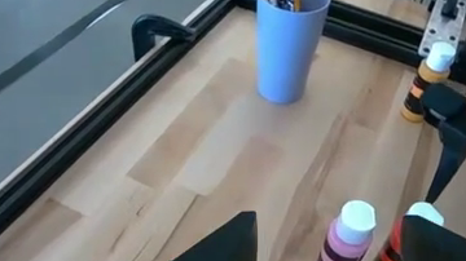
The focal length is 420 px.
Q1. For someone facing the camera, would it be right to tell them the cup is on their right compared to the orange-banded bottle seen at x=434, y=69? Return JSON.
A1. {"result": "yes"}

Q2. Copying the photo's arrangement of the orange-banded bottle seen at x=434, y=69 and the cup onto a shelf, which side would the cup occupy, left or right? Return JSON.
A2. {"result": "left"}

